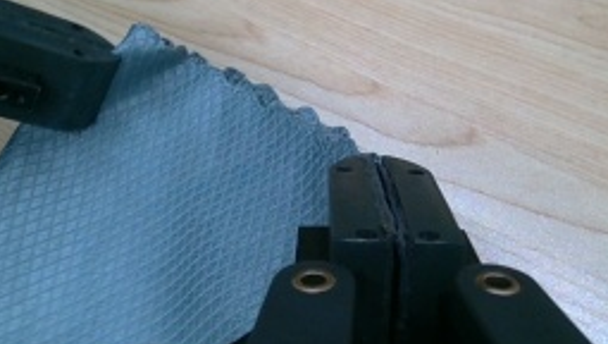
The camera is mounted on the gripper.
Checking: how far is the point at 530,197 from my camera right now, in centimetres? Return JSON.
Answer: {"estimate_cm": 13.7}
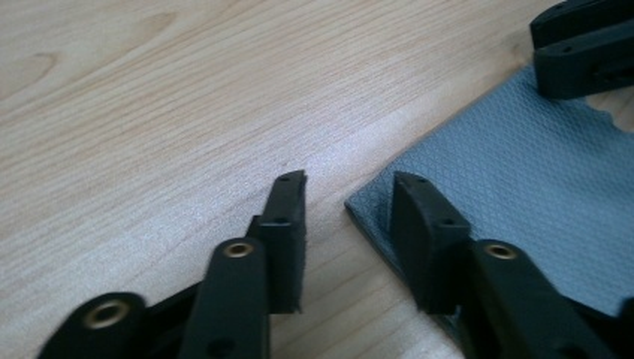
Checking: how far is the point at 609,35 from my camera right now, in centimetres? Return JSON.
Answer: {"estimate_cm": 11.7}
